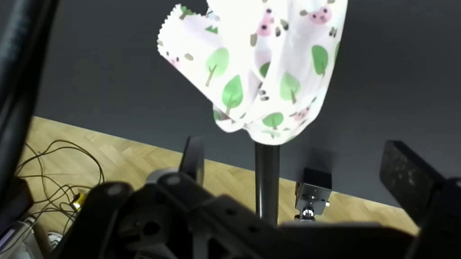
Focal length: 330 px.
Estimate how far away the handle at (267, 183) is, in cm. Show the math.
True size: about 2.0 cm
Opposite edges: (255, 183), (279, 183)
Size in the image = 279 - 255 = 24 px
Depth = focal length * true size / size in the image = 330 * 2.0 / 24 = 27.5 cm
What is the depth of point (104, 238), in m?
0.086
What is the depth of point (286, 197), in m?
1.753
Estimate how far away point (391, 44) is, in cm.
40.5
